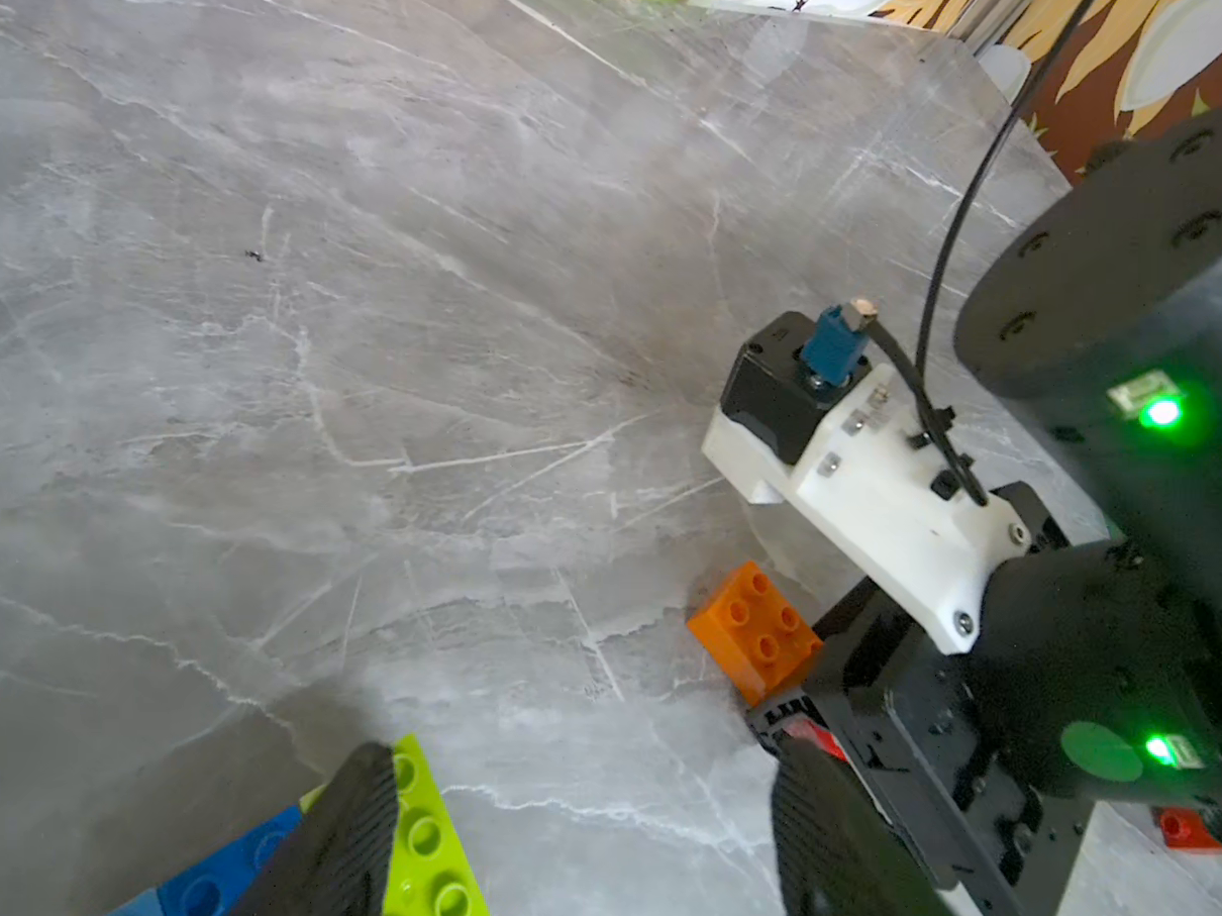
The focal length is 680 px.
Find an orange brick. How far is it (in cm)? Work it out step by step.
Position in the image: (753, 629)
Edge pixels: (719, 665), (790, 606)
Size in pixels = sqrt((790 - 719)**2 + (665 - 606)**2) = 92 px
Real size ~ 3.5 cm
Depth = focal length * real size / size in pixels = 680 * 3.5 / 92 = 25.9 cm
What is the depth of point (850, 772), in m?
0.194
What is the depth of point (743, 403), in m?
0.204
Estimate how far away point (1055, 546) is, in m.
0.208
